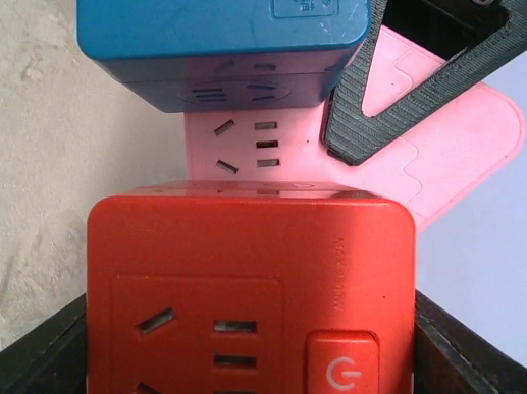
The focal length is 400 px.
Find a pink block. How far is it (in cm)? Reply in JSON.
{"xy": [448, 154], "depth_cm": 13.3}
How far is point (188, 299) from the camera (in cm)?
6.7
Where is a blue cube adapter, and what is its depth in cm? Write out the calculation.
Location: (206, 16)
Opposite edges: (77, 18), (369, 18)
Size in pixels = 369 - 77 = 292 px
Real size ≈ 5.9 cm
Distance = focal length × real size / size in pixels = 400 × 5.9 / 292 = 8.1 cm
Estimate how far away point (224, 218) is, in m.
0.067
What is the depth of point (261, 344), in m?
0.067
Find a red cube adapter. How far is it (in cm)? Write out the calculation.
Location: (242, 296)
Opposite edges: (88, 297), (413, 297)
Size in pixels = 413 - 88 = 325 px
Real size ≈ 5.6 cm
Distance = focal length × real size / size in pixels = 400 × 5.6 / 325 = 6.9 cm
